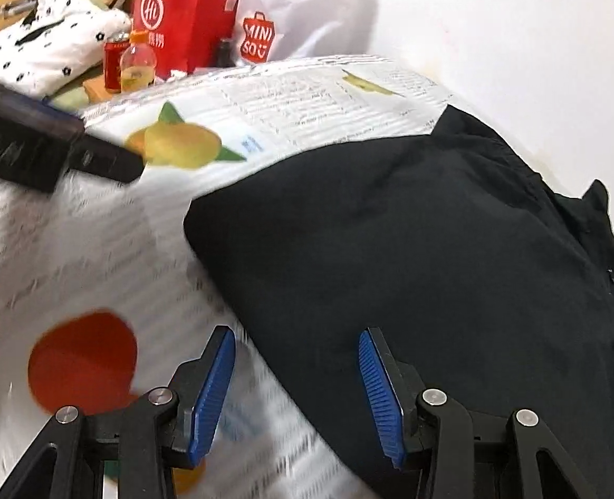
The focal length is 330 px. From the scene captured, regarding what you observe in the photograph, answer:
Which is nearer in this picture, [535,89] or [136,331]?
[136,331]

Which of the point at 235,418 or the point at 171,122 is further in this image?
the point at 171,122

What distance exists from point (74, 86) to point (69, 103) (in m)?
0.086

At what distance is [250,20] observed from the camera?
48.3 cm

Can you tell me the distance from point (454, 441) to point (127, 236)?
16.6 cm

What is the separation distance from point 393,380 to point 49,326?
14.3cm

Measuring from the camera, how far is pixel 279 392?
0.131 metres

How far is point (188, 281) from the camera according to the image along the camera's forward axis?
0.493 ft

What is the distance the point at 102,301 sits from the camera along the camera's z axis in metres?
0.129

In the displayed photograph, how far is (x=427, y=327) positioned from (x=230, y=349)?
0.100 meters

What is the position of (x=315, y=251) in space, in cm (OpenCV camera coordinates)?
(0.4, 0.1, 16.3)

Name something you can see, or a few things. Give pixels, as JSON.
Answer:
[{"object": "bed", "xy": [42, 35]}]

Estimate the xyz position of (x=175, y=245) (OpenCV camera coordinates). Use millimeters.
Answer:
(-68, -2, 161)

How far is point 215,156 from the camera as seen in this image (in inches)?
8.19

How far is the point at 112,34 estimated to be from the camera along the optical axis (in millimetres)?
613

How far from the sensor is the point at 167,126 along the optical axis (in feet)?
0.698

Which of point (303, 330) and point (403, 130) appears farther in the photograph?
point (403, 130)

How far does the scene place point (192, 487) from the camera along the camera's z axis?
0.314ft
